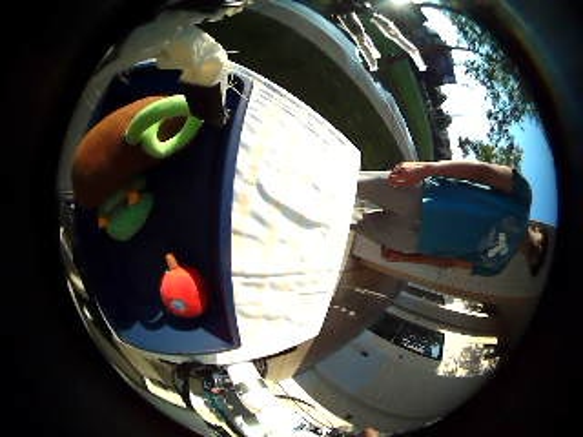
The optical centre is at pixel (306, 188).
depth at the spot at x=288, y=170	28.3 cm.
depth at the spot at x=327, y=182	35.7 cm.
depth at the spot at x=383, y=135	222.6 cm.
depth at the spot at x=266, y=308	26.3 cm.
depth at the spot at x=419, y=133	250.3 cm.
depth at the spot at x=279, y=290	28.3 cm.
